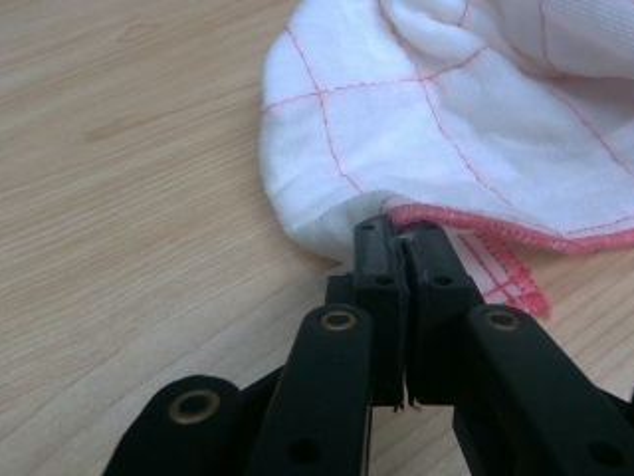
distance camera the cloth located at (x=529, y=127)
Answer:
The depth is 0.149 metres.
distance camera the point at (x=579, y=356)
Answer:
The depth is 0.119 metres.
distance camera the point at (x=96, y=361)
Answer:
The depth is 0.134 metres.
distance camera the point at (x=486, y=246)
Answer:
The depth is 0.122 metres.
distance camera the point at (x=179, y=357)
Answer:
The depth is 0.132 metres.
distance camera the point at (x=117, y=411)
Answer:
The depth is 0.126 metres.
